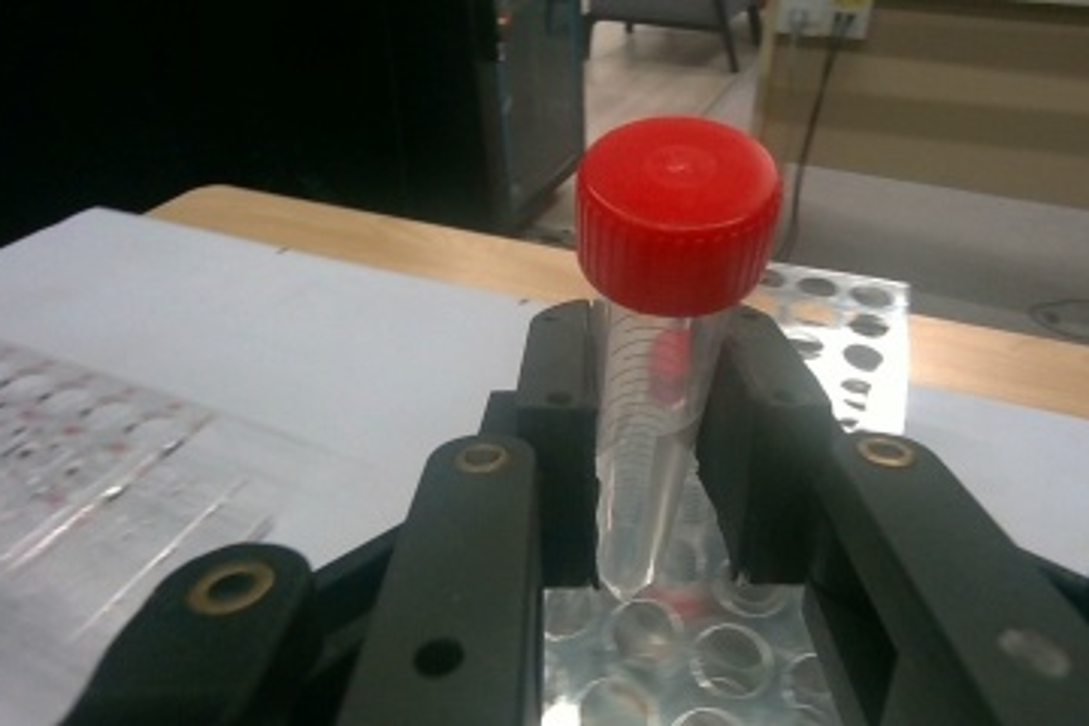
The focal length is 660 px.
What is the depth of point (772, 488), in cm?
7.8
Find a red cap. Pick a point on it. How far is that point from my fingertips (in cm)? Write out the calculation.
Where the fingertips would meet: pixel (650, 401), depth ≈ 11.2 cm
Red cap: pixel (676, 176), depth ≈ 5.7 cm
Forward = object depth - fingertip depth = 5.7 - 11.2 = -5.5 cm
Right of the fingertips ≈ -0.2 cm
Down from the fingertips ≈ -2.3 cm
Total distance = √(forward² + right² + down²) = √((-5.5)² + (-0.2)² + (-2.3)²) = 6.0 cm
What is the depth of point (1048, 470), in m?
0.32
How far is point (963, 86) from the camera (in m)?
1.25
